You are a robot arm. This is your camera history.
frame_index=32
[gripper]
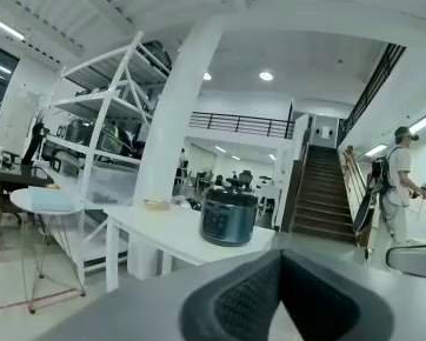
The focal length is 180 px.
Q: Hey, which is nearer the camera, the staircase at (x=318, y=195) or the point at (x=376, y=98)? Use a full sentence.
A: Between the staircase at (x=318, y=195) and the point at (x=376, y=98), the one closer to the camera is the point at (x=376, y=98).
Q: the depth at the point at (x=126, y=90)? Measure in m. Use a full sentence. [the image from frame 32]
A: In camera coordinates, the point at (x=126, y=90) has a depth of 1.52 m.
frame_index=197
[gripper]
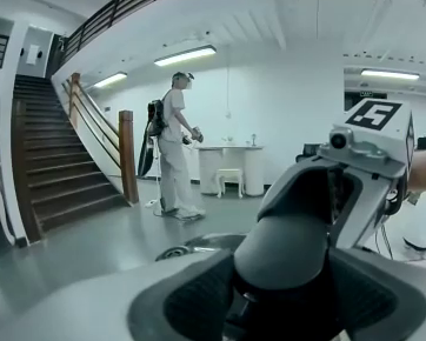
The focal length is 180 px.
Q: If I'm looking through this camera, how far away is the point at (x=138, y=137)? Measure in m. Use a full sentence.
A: The estimated depth of the point at (x=138, y=137) from the camera is 4.13 m.
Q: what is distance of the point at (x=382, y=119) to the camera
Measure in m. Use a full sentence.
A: From the viewpoint of this photo, the point at (x=382, y=119) is 0.12 m away.
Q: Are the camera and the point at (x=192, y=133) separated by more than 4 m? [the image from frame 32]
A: yes
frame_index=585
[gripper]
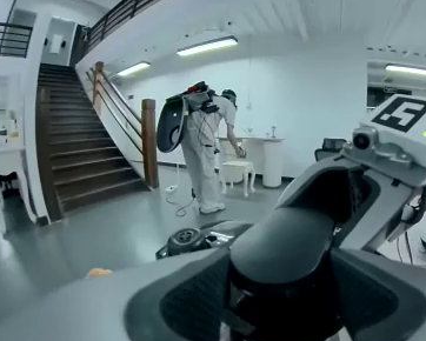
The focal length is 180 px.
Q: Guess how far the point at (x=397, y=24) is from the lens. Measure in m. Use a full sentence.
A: The point at (x=397, y=24) is at a depth of 1.09 m.
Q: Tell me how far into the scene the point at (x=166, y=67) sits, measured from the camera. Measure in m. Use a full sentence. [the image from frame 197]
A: Along the camera's viewing axis, the point at (x=166, y=67) is 3.55 m out.
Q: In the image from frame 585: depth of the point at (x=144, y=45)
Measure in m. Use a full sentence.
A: Seen from the camera, the point at (x=144, y=45) lies at a depth of 3.28 m.
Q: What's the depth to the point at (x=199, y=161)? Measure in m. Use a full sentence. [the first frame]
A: The camera's distance to the point at (x=199, y=161) comes out to 9.05 m.
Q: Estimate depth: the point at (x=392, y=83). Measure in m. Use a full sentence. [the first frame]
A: The depth of the point at (x=392, y=83) is 1.55 m.
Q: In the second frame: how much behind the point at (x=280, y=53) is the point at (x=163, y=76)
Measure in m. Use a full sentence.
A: The point at (x=163, y=76) is more remote from the camera than the point at (x=280, y=53) by 1.17 m.
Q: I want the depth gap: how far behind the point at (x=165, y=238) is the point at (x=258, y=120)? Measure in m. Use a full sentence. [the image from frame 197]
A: Measured from the camera, the point at (x=258, y=120) sits behind the point at (x=165, y=238) by 1.11 m.
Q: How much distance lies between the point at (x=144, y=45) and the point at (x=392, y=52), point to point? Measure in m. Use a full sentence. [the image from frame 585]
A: The point at (x=144, y=45) and the point at (x=392, y=52) are 4.86 m apart.
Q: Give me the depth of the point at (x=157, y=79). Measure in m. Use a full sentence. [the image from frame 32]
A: From where the picture was taken, the point at (x=157, y=79) is about 1.81 m away.
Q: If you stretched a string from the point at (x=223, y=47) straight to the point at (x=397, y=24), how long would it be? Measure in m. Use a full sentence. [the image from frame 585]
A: As the crow flies, the point at (x=223, y=47) to the point at (x=397, y=24) is 2.96 m.
